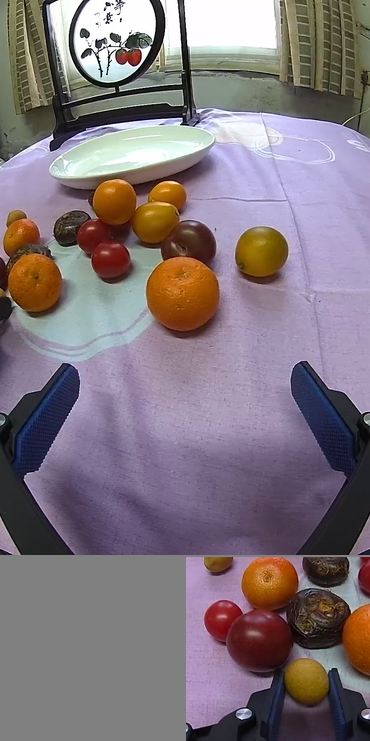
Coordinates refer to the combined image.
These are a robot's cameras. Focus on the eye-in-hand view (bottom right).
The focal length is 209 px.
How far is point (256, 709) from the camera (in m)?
0.083
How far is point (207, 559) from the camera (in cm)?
17.7
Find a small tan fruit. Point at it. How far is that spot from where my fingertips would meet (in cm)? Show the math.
Where the fingertips would meet: pixel (305, 678), depth ~ 13.1 cm
Small tan fruit: pixel (306, 685), depth ~ 11.1 cm
Forward = object depth - fingertip depth = 11.1 - 13.1 = -2.0 cm
Right of the fingertips ~ 0.1 cm
Down from the fingertips ~ -0.1 cm
Total distance = sqrt(forward**2 + right**2 + down**2) = sqrt((-2.0)**2 + 0.1**2 + (-0.1)**2) = 2.0 cm
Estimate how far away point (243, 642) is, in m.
0.108
